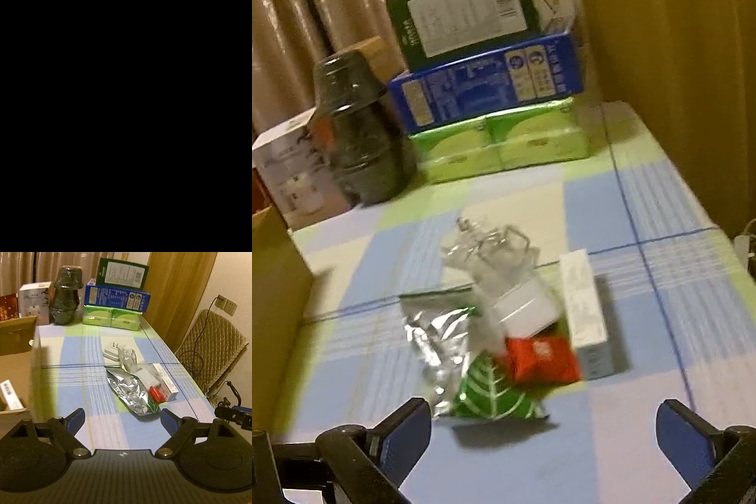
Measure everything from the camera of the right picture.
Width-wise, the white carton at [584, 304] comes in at 0.030 m.
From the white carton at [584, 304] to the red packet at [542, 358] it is 0.056 m.
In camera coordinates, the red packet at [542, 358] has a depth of 0.353 m.
